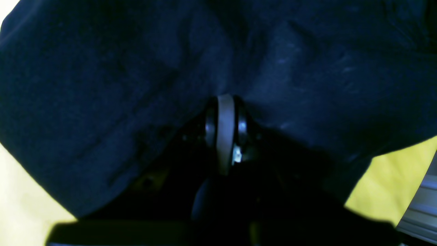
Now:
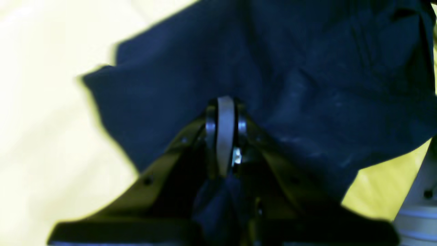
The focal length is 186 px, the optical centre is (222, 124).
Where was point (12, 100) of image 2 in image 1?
out of view
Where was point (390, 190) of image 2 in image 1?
[410, 163]
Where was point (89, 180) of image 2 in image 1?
[12, 197]
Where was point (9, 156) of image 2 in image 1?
out of view
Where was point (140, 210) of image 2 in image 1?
on the gripper
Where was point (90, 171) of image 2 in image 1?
[11, 185]
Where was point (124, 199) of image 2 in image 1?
on the gripper
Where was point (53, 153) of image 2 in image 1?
out of view
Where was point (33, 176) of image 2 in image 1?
out of view
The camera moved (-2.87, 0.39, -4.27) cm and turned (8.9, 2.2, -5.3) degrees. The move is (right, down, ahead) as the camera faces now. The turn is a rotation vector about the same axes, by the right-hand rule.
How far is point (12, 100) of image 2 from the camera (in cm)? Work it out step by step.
In image 1: out of view, so can't triangulate
Depth by eye ≈ 12.5 cm
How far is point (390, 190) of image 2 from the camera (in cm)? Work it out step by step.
In image 1: (410, 163)
Lens distortion: too large to triangulate
Depth by eye ≈ 21.7 cm
